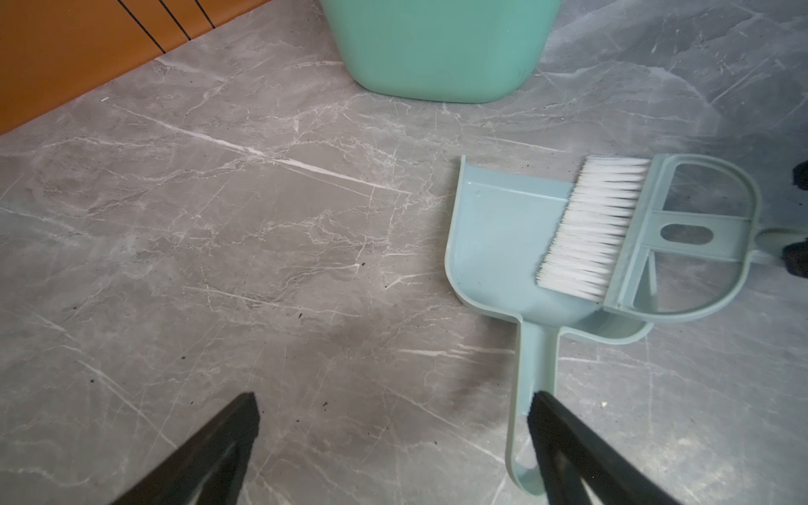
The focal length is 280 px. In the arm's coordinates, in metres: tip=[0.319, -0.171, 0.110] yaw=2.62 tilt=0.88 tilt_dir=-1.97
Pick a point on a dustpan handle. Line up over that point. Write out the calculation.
Dustpan handle: pixel (536, 349)
Where the gripper would land: (413, 394)
Offset right in the image ≈ 0.073 m
Offset up in the image ≈ 0.023 m
Image right, in the arm's axes = (cos(yaw), sin(yaw)) = (cos(2.62), sin(2.62)) = (-0.867, 0.498)
Image up, in the arm's axes = (-sin(yaw), cos(yaw)) = (-0.498, -0.867)
Move = offset right × image right + offset up × image up = 0.073 × (-0.867, 0.498) + 0.023 × (-0.498, -0.867) = (-0.075, 0.016) m
Target = tip + move = (0.319, -0.171) + (-0.075, 0.016) = (0.244, -0.155) m
Distance to move = √((-0.075)² + 0.016²) = 0.077 m
Lined up already (within 0.02 m)? 0.077 ≥ 0.02, so no
